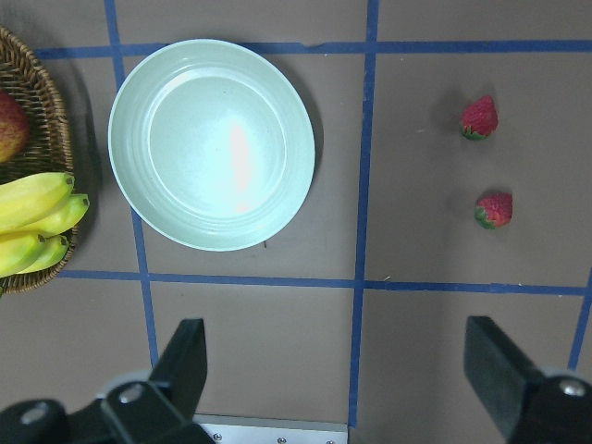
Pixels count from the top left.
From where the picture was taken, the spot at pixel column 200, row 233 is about forty-four centimetres away.
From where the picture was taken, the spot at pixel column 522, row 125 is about forty centimetres away.
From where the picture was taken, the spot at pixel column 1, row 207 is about thirty-five centimetres away.
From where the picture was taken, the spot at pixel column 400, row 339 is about forty-eight centimetres away.
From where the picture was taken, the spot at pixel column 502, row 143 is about forty centimetres away.
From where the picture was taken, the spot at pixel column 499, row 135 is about forty centimetres away.
